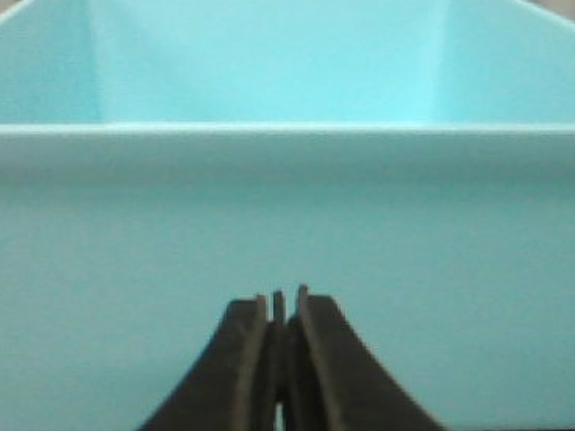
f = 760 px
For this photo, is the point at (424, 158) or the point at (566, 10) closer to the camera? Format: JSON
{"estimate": "point at (424, 158)"}
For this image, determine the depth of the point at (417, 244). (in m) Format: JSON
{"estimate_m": 0.206}
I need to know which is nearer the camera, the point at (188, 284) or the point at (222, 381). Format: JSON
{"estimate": "point at (222, 381)"}
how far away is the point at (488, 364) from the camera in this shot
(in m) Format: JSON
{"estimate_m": 0.228}
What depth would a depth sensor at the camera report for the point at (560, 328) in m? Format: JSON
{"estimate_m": 0.223}
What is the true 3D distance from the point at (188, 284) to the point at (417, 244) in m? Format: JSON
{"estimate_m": 0.063}
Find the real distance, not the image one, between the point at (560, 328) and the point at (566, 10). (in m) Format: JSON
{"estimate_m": 0.534}
